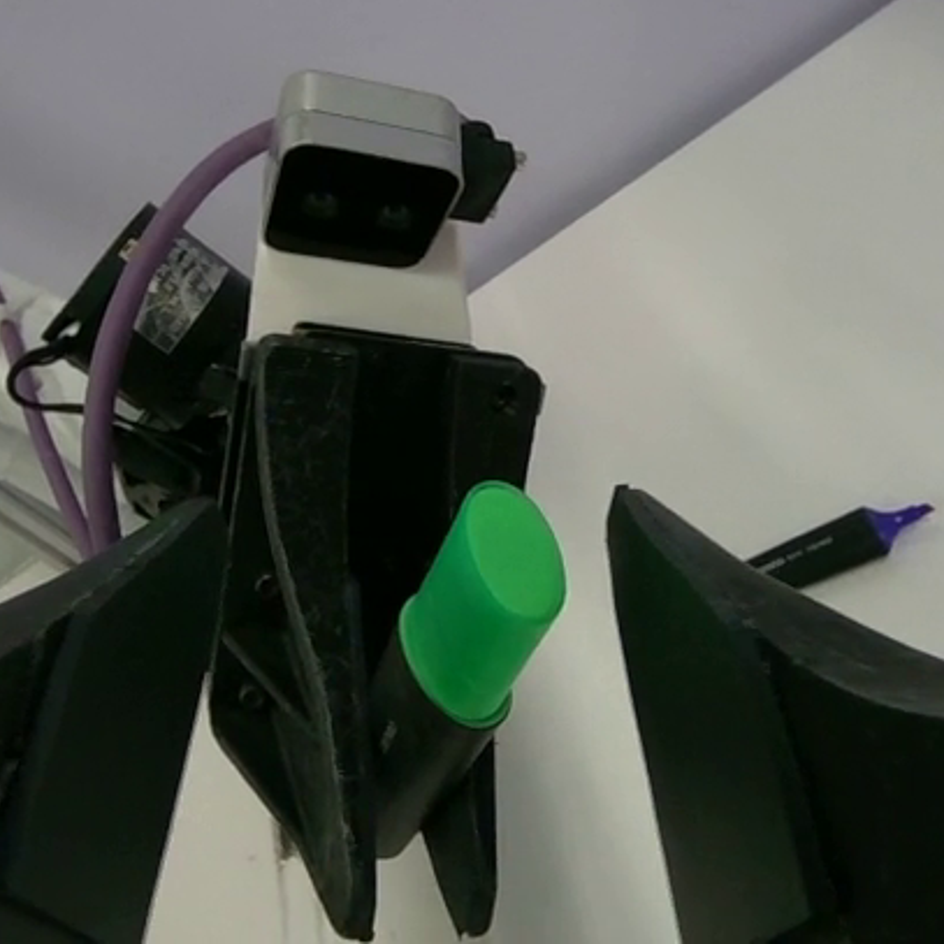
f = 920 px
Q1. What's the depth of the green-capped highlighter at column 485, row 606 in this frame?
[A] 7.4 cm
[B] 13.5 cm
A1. B

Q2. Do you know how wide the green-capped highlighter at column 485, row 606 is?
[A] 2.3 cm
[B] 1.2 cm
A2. A

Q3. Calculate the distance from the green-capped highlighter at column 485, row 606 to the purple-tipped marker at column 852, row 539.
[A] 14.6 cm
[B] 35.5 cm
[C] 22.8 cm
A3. B

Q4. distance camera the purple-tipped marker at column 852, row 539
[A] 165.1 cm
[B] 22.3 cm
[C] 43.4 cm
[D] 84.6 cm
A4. C

